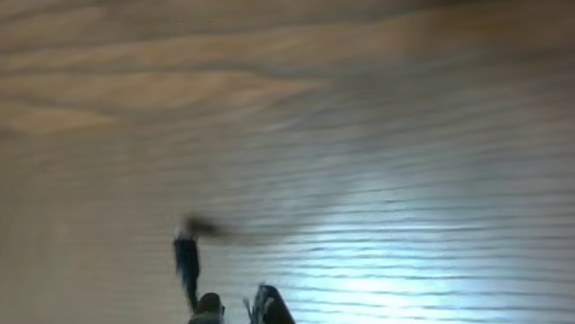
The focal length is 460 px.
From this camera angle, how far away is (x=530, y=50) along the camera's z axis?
0.509 ft

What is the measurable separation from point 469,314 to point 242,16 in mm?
142

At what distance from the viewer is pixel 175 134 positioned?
20.3 cm

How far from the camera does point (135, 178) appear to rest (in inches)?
8.48

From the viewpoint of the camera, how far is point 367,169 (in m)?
0.179

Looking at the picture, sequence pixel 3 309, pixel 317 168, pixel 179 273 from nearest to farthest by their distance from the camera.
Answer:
pixel 317 168 < pixel 179 273 < pixel 3 309

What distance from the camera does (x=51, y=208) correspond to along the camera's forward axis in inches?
9.38

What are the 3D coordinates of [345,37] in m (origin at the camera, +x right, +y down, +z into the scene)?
(0.020, -0.045, 0.172)

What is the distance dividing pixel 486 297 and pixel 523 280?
14mm

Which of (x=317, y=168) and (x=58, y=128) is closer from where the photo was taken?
(x=317, y=168)

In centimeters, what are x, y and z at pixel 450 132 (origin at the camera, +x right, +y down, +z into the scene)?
(5.5, -1.0, 16.7)

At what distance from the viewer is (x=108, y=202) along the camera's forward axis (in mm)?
224

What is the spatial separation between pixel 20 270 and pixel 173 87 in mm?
158

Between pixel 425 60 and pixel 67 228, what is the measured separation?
19.4cm

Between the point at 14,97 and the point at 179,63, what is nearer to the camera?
the point at 179,63

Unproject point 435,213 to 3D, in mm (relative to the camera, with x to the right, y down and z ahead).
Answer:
(53, 19, 174)

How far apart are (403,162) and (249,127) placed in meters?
0.062

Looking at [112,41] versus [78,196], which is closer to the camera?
[112,41]

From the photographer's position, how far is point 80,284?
0.242 m

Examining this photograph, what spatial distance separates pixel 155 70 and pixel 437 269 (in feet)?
0.463

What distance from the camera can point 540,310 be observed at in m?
0.169

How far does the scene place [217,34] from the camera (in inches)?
7.38

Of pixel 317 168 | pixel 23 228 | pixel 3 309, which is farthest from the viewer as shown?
pixel 3 309
